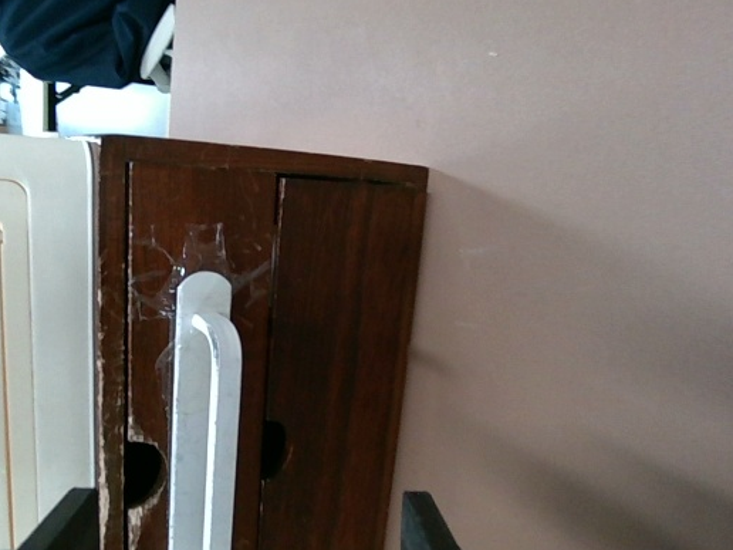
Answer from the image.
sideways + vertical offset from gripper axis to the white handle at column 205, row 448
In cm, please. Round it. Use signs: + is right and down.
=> [-3, 5]
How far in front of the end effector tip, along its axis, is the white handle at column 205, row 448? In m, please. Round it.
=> 0.13
